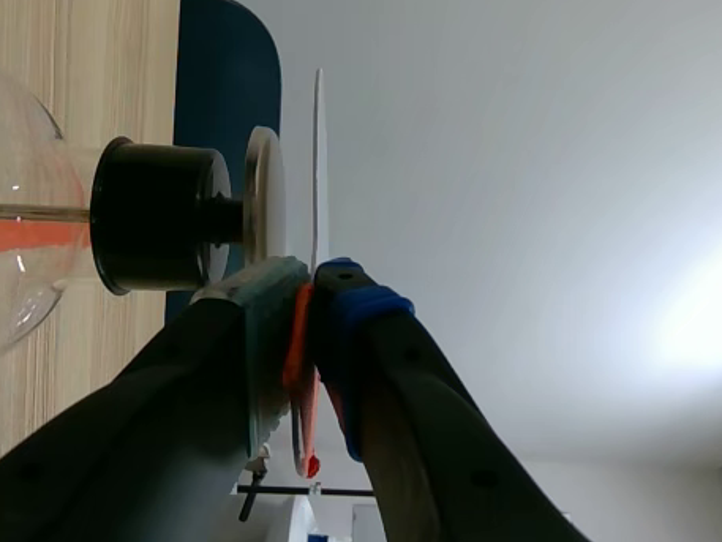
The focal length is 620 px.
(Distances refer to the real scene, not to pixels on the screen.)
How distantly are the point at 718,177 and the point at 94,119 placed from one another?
4.122 feet

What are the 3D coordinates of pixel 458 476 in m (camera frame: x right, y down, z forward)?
(0.011, 0.022, 0.067)

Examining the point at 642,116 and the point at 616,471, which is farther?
the point at 616,471

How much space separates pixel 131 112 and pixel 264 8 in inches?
25.44

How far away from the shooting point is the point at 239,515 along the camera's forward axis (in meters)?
2.276

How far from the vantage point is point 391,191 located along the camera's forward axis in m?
1.332

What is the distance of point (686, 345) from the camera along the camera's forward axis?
176.2 cm

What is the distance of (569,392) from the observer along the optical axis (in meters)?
2.027

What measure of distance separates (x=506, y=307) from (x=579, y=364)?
406mm

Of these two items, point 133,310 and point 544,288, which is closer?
point 133,310

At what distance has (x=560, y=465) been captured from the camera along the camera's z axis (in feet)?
8.376

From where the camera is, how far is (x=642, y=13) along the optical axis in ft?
3.255

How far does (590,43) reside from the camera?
104.0 cm

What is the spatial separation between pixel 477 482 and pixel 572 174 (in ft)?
4.250

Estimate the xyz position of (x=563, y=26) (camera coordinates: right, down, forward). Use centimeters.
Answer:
(33.7, -40.9, 101.6)

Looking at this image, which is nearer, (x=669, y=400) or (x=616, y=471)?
(x=669, y=400)

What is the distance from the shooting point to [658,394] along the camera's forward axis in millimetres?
2007

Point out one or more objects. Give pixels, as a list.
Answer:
- disc (318, 158)
